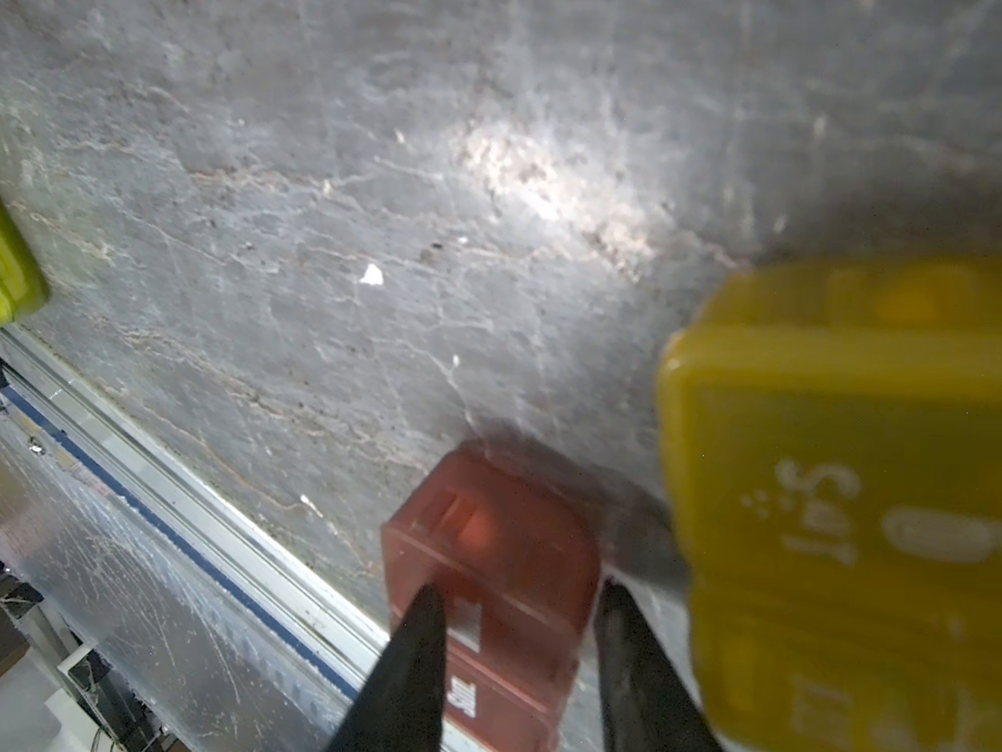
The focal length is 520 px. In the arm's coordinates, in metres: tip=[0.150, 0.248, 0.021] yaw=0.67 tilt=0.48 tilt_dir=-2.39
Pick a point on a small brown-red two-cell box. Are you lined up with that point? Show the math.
Small brown-red two-cell box: pixel (487, 536)
Where the gripper would land: (533, 606)
Gap right in the image ~ -0.011 m
Gap up in the image ~ 0.009 m
Image right, in the arm's axes = (cos(yaw), sin(yaw)) = (cos(0.67), sin(0.67)) = (0.784, 0.621)
Image up, in the arm's axes = (-sin(yaw), cos(yaw)) = (-0.621, 0.784)
Move = gap right * image right + gap up * image up = -0.011 * (0.784, 0.621) + 0.009 * (-0.621, 0.784) = (-0.014, 0.000) m
New position = tip + move = (0.150, 0.248) + (-0.014, 0.000) = (0.136, 0.248) m
Length of the move = sqrt((-0.014)**2 + 0.000**2) = 0.014 m
Lined up (within 0.02 m)? 0.014 < 0.02, so yes
